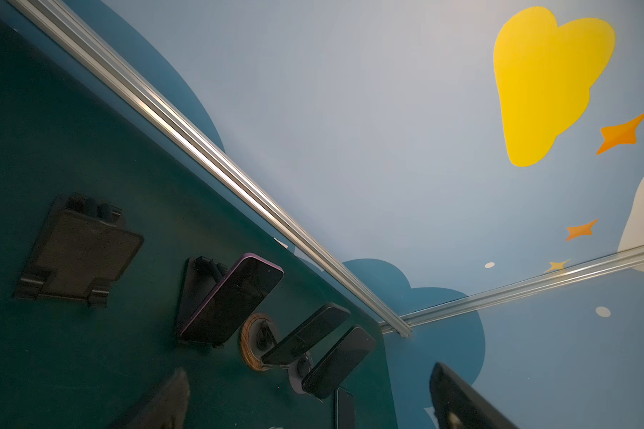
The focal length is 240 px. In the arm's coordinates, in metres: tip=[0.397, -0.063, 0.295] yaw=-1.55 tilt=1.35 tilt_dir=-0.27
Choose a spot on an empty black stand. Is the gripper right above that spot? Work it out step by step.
Empty black stand: at (78, 252)
Spot straight below the gripper: below the picture
Offset right in the picture ≈ -0.078 m
Offset up in the picture ≈ 0.118 m
Picture right, in the arm's axes = (cos(yaw), sin(yaw)) = (cos(-1.55), sin(-1.55)) = (0.021, -1.000)
Picture up, in the arm's axes = (-sin(yaw), cos(yaw)) = (1.000, 0.021)
Move = offset right * picture right + offset up * picture up = -0.078 * (0.021, -1.000) + 0.118 * (1.000, 0.021) = (0.116, 0.080) m
Target = tip + move = (0.397, -0.063) + (0.116, 0.080) = (0.513, 0.017) m
Distance to move = sqrt(0.116^2 + 0.080^2) = 0.141 m
Lined up (within 0.02 m)? 0.141 >= 0.02, so no
